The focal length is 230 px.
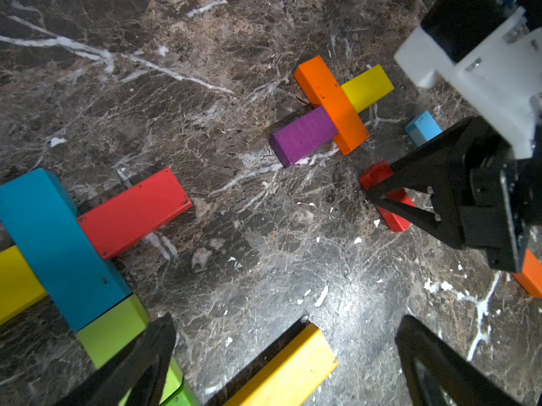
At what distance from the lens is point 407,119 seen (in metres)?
0.251

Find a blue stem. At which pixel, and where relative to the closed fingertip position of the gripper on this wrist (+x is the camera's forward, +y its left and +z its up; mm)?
(57,246), offset (43, 129, 24)

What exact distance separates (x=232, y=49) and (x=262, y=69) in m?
0.031

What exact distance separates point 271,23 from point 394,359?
0.318m

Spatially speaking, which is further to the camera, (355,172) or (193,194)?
(355,172)

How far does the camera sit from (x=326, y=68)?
21.4 centimetres

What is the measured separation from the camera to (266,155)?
200 millimetres

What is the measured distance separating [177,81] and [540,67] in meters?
0.231

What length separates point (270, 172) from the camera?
0.649 ft

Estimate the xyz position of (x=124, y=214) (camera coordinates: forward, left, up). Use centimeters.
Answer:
(15.1, 9.3, -0.7)

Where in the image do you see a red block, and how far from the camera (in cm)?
(133, 210), 15.2 cm

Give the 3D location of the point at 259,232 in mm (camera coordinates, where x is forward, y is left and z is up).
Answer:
(187, 9, -22)

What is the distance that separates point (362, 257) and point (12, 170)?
0.263 meters

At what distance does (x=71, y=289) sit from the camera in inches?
5.42

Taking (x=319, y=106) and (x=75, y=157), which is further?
(x=319, y=106)

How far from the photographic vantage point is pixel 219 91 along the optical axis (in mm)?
197

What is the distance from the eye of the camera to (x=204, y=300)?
16.9 cm

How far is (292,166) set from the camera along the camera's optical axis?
20.4 centimetres

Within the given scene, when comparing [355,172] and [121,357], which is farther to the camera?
[355,172]
